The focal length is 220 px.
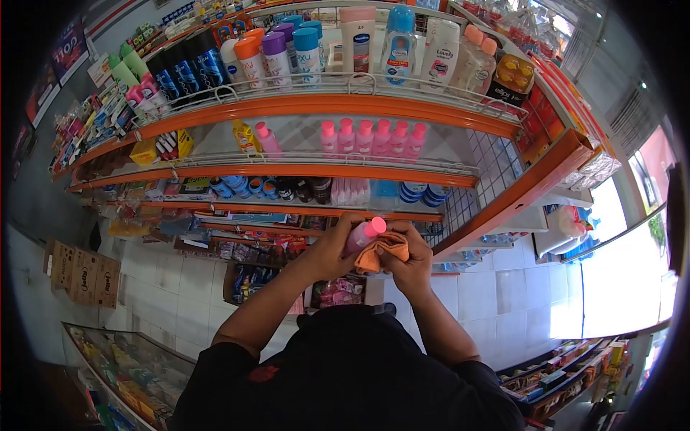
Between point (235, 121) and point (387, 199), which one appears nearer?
point (235, 121)

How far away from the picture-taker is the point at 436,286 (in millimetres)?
1535

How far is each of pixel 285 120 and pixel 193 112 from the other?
0.877ft

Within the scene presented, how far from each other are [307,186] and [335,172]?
5.79 inches

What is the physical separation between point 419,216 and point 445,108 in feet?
1.50

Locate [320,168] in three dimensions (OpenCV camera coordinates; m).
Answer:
(-0.065, -0.134, 0.570)

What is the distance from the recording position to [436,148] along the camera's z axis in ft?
1.70

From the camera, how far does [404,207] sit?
71.1 centimetres

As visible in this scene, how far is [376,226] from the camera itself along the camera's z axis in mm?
315

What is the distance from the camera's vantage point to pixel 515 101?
27.2 cm

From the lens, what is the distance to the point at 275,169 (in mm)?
605

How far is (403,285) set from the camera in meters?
0.35

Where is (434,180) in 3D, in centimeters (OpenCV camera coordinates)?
(22.9, -9.8, 52.9)

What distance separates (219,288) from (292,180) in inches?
56.12

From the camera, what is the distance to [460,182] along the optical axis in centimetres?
50.3

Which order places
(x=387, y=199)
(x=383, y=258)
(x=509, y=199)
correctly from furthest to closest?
(x=387, y=199)
(x=509, y=199)
(x=383, y=258)

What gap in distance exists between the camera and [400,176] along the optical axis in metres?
0.54

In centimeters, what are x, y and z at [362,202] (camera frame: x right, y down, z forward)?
(5.4, -5.4, 71.5)

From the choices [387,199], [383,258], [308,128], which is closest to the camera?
[383,258]

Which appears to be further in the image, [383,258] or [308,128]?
[308,128]

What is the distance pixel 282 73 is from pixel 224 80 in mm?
127

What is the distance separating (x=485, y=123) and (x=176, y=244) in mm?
2201
